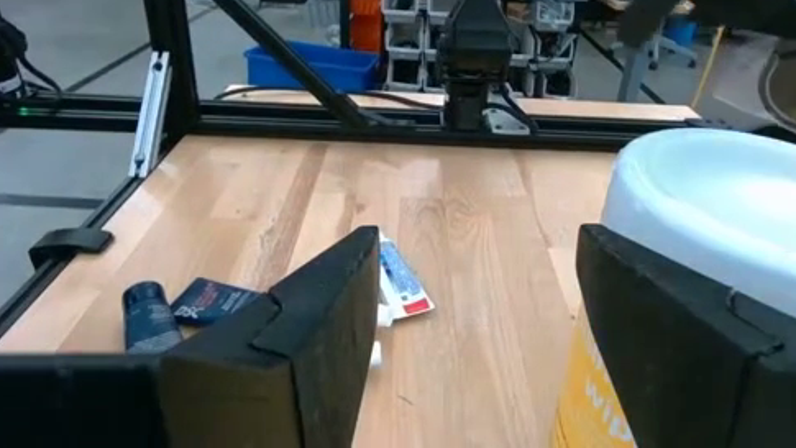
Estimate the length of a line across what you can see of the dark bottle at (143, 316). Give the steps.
Actual size ≈ 3.1 cm
Edges: (125, 318), (172, 315)
Size in the image = √((172 - 125)² + (318 - 315)²) = 47 px
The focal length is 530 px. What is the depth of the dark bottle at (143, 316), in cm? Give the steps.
Distance from the camera = focal length · actual size / size in the image = 530 · 3.1 / 47 = 35.0 cm
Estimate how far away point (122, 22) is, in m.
3.841
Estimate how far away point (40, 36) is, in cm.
346.3
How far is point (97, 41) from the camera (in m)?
3.450
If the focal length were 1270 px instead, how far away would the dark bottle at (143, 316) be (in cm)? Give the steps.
Distance from the camera = focal length · actual size / size in the image = 1270 · 3.1 / 47 = 83.8 cm
